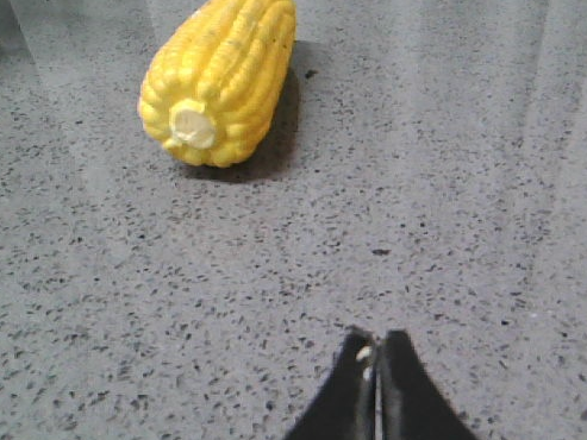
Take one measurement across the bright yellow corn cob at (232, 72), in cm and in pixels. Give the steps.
True size ≈ 5.2 cm
Endpoints: (161, 49), (282, 89)
Apparent size = √((282 - 161)² + (89 - 49)²) = 127 px
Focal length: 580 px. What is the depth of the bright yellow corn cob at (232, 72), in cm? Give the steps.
Distance from the camera = focal length · true size / apparent size = 580 · 5.2 / 127 = 23.7 cm
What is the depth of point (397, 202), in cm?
23.3
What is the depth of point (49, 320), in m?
0.178
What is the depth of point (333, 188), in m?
0.240
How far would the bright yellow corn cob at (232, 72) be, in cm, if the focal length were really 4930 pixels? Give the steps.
Distance from the camera = focal length · true size / apparent size = 4930 · 5.2 / 127 = 201.9 cm
